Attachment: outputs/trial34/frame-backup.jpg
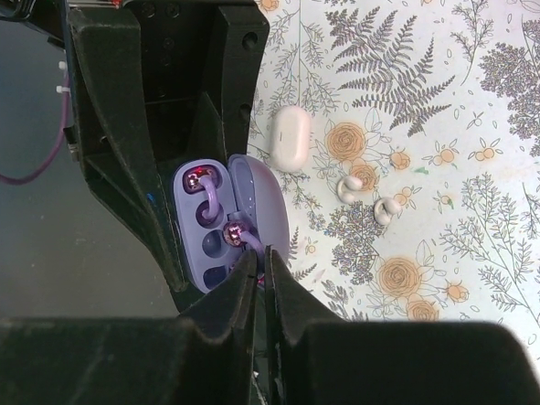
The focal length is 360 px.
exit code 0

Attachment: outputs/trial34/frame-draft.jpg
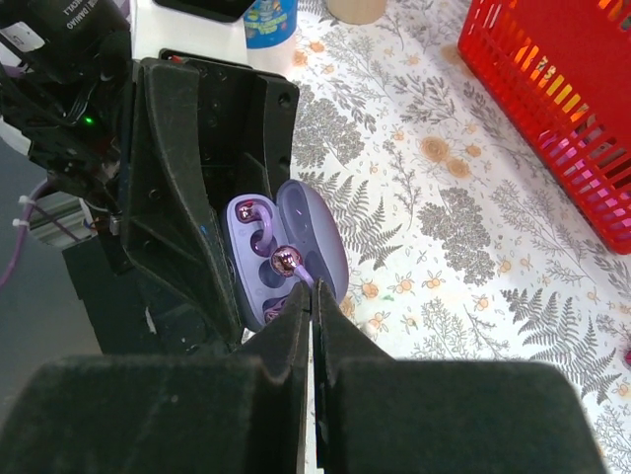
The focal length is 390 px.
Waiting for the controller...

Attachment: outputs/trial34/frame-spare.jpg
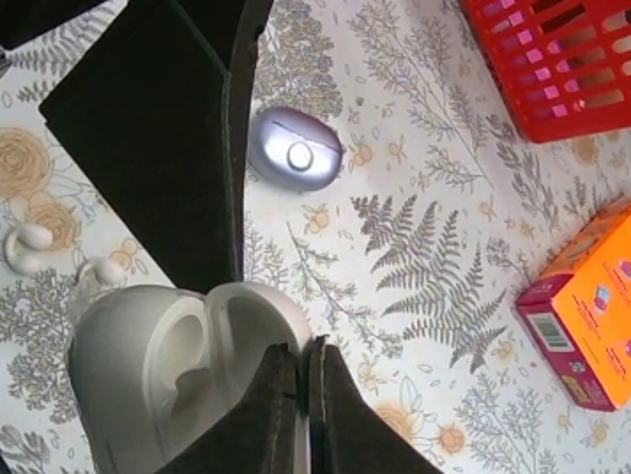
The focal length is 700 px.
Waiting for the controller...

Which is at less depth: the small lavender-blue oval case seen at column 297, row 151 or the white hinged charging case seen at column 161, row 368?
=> white hinged charging case
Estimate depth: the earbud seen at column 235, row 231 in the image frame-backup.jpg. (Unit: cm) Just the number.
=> 15.8
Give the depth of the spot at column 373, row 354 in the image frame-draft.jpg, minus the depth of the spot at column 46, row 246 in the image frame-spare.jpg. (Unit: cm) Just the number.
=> -30.0
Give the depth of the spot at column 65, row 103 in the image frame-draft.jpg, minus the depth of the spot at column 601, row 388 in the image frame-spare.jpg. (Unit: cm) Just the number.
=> -24.5
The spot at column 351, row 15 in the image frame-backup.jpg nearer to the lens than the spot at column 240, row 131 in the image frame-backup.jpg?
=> No
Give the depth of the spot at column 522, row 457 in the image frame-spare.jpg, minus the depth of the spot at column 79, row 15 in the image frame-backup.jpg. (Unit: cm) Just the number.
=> 39.6
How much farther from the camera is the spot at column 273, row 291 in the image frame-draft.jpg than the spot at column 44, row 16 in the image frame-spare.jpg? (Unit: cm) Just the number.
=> 3.9
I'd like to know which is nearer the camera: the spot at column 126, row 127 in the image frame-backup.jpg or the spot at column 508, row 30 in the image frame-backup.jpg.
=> spot at column 126, row 127 in the image frame-backup.jpg
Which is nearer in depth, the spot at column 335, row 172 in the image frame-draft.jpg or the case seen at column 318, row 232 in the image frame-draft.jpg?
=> case seen at column 318, row 232 in the image frame-draft.jpg
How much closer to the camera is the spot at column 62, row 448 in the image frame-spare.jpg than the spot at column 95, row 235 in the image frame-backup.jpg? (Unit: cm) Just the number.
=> 6.0
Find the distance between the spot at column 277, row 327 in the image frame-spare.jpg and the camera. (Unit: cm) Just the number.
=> 13.7
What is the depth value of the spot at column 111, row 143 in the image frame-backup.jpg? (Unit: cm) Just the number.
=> 14.3
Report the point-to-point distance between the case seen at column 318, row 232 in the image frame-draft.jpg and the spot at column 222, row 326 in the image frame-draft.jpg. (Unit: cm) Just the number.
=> 5.9
